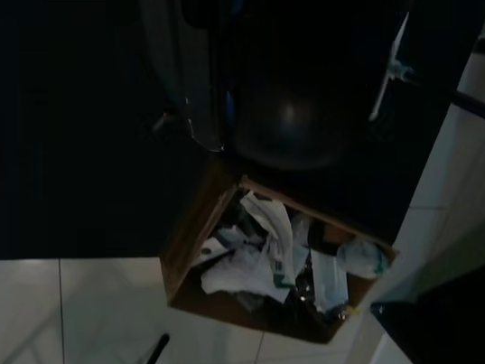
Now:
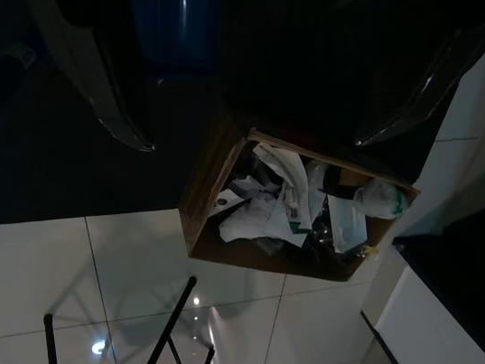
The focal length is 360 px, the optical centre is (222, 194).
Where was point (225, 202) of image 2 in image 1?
[209, 252]
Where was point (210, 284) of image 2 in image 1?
[182, 345]
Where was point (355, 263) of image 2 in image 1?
[335, 325]
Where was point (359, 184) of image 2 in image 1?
[341, 241]
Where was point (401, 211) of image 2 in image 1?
[382, 271]
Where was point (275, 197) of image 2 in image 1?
[259, 250]
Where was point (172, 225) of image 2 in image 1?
[149, 276]
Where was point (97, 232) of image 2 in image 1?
[69, 278]
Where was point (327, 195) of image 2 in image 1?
[310, 251]
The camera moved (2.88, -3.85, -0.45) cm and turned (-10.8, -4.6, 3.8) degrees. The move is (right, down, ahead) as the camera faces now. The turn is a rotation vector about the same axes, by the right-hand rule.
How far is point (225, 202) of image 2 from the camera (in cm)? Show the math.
Match in image 1: (209, 252)
Lens distortion: small
Without the rotation = (209, 252) rotated by (10.8, 4.6, -3.8) degrees = (240, 183)
Shift in y = 183 − 202 = -19 px
Pixels from centre = 183 − 194 = -11 px
Depth = (focal length × move down − pixels from centre × move ahead) ÷ shift = (360 × (-3.85) − (-11) × (-0.45)) ÷ (-19) = (-1386 − 4.95) ÷ (-19) = -1390.95 ÷ (-19) = 73.2 cm
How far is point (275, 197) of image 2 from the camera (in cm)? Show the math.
Match in image 1: (259, 250)
Lens distortion: small
Without the rotation = (259, 250) rotated by (10.8, 4.6, -3.8) degrees = (289, 178)
Shift in y = 178 − 197 = -19 px
Pixels from centre = 178 − 194 = -16 px
Depth = (focal length × move down − pixels from centre × move ahead) ÷ shift = (360 × (-3.85) − (-16) × (-0.45)) ÷ (-19) = (-1386 − 7.2) ÷ (-19) = -1393.2 ÷ (-19) = 73.3 cm
